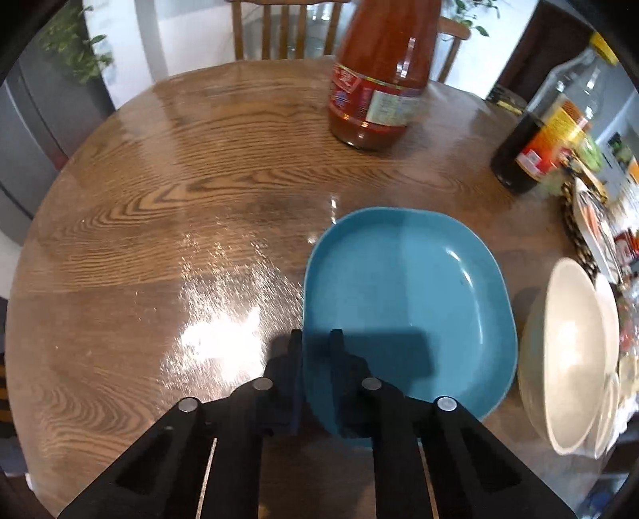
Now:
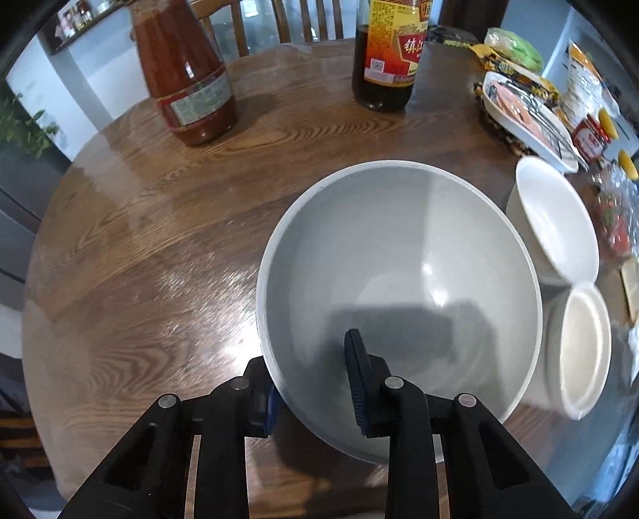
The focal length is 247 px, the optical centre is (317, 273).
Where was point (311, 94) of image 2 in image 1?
[456, 145]
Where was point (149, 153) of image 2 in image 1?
[278, 124]
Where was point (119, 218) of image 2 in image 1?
[234, 193]
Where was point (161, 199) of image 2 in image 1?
[313, 195]
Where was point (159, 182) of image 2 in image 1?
[306, 171]
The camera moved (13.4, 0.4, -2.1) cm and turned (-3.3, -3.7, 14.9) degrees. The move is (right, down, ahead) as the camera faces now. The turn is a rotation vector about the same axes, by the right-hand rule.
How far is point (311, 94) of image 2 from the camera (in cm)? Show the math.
Same point in image 1: (456, 145)
Lens distortion: too large to triangulate
Estimated depth ≈ 22.1 cm
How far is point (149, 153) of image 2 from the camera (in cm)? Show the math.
Same point in image 1: (278, 124)
Lens distortion: too large to triangulate
Estimated depth ≈ 20.8 cm
